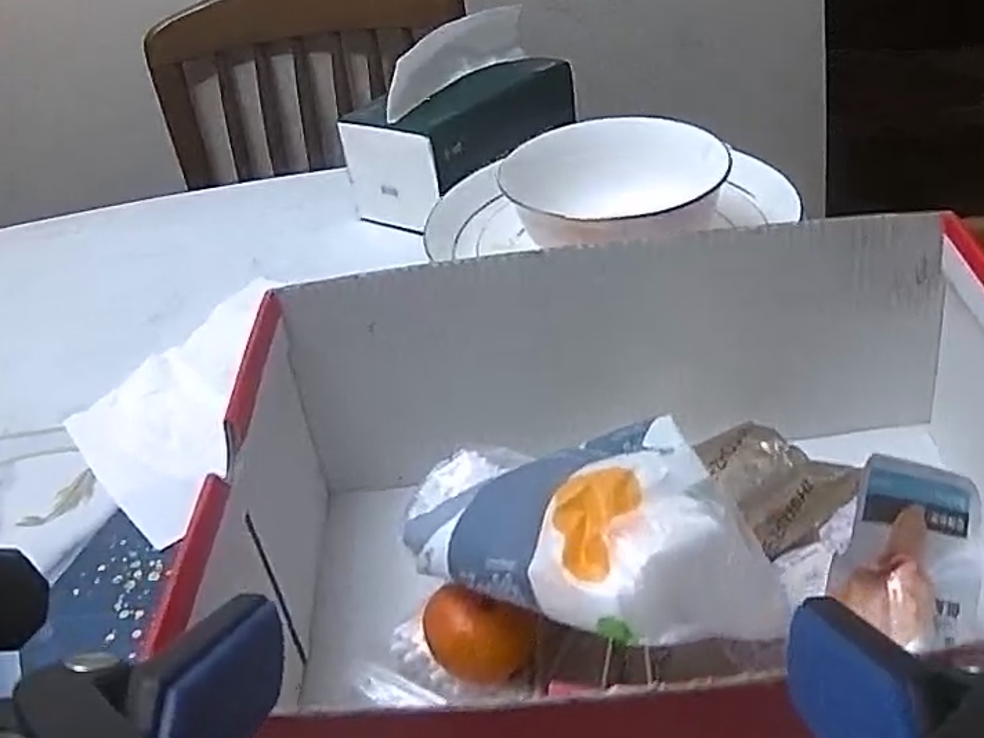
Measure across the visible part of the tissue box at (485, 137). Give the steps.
Physical size ~ 16.3 cm
Edge pixels: (351, 181), (573, 110)
Apparent size = sqrt((573 - 351)**2 + (181 - 110)**2) = 233 px
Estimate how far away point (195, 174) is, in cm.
139.1
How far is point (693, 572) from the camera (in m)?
0.264
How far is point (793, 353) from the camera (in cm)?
42.4
